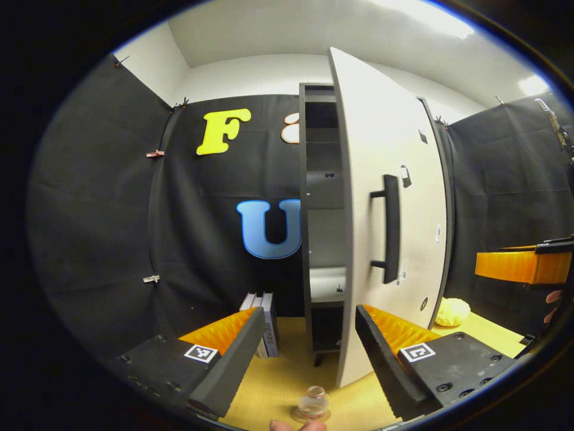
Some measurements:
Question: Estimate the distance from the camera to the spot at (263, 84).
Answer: 94.2 cm.

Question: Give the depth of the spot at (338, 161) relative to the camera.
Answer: 69.8 cm.

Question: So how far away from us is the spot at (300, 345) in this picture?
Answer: 58.7 cm.

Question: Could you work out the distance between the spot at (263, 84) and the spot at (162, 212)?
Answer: 104.1 cm.

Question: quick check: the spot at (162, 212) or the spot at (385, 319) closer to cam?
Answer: The spot at (385, 319).

